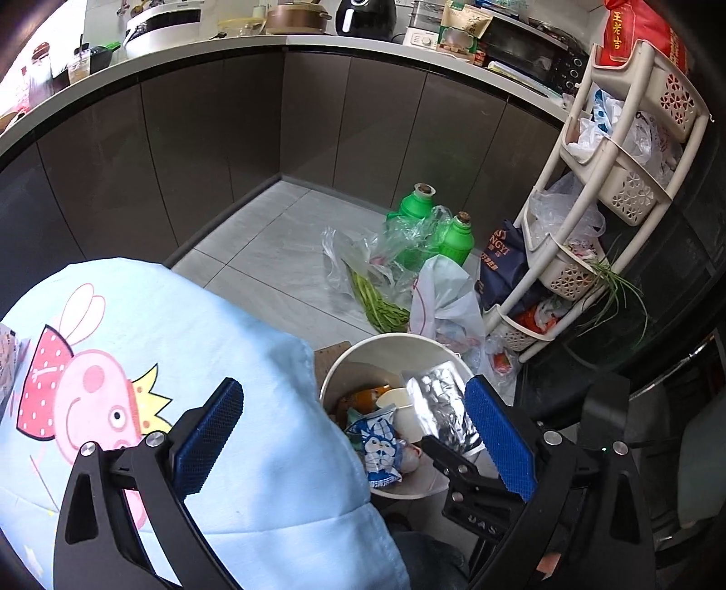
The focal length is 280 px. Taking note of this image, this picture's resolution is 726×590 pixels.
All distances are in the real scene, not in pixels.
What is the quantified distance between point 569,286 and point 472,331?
1.069 feet

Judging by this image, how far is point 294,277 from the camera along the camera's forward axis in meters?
0.986

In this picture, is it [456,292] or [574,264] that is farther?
[456,292]

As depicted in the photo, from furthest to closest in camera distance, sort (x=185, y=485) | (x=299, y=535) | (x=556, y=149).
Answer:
(x=556, y=149)
(x=299, y=535)
(x=185, y=485)

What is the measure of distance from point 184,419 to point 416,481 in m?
0.323

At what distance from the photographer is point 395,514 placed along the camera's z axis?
21.96 inches

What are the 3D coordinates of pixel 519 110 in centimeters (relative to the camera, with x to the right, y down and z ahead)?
(56.8, -67.9, 66.8)

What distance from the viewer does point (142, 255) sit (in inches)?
29.19

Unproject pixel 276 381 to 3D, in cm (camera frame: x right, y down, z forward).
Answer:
(-5.6, 5.4, 18.5)

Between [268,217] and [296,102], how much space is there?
1.818 ft

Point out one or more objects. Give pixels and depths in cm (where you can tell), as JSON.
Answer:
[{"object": "blue-and-white wrapper", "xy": [377, 447], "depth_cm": 32.0}, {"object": "cream basket rack", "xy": [613, 191]}, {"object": "bin", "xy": [363, 347], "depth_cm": 32.7}, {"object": "light blue cartoon tablecloth", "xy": [182, 363], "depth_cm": 17.8}]

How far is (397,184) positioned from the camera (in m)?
1.121

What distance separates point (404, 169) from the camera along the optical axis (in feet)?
3.467

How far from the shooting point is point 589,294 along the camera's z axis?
1.771ft

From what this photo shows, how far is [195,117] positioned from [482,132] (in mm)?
1007

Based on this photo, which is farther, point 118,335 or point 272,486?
point 118,335

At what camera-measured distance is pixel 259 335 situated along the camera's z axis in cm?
21.2

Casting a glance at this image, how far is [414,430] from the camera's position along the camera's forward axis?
382 mm
